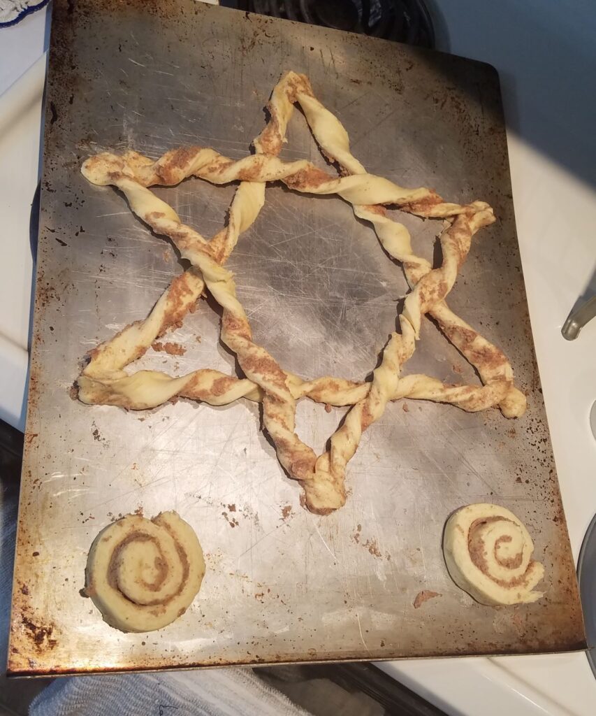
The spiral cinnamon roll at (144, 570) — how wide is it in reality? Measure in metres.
0.079 metres
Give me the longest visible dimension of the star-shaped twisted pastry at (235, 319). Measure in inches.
13.8 inches
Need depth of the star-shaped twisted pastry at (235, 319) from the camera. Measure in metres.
0.636 metres
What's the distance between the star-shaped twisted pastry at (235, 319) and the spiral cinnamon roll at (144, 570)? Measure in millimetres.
179 millimetres
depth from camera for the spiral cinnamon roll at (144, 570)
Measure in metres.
0.573 metres
